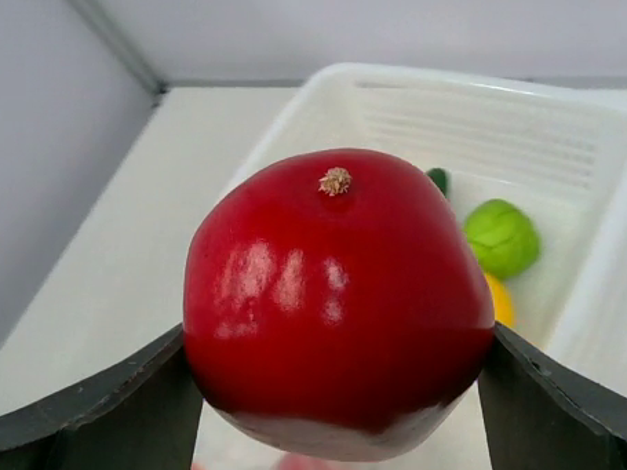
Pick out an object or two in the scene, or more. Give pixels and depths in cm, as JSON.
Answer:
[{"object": "glossy red apple", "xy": [336, 298], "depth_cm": 10.3}]

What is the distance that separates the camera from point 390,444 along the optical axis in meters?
0.118

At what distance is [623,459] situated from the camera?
0.066 m

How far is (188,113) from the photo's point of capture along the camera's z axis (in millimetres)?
845

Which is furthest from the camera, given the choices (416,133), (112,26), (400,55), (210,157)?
(112,26)

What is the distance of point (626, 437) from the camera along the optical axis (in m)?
0.070

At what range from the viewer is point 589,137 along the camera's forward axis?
0.440 meters

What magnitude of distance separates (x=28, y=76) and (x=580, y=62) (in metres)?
0.718

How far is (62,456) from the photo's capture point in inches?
2.83

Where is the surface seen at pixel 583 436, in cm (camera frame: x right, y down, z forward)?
(4.1, 3.0, 7.7)

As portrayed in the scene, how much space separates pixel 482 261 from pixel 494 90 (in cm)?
15.7

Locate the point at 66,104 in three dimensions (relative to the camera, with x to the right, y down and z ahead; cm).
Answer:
(-36.5, -19.4, 83.9)

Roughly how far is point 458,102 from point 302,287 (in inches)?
17.66

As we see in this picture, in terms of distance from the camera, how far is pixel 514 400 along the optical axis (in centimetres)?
11.0

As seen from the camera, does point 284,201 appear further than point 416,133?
No

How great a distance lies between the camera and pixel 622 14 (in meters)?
0.496

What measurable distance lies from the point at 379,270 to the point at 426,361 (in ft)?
0.069

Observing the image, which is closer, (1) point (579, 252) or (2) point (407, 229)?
(2) point (407, 229)
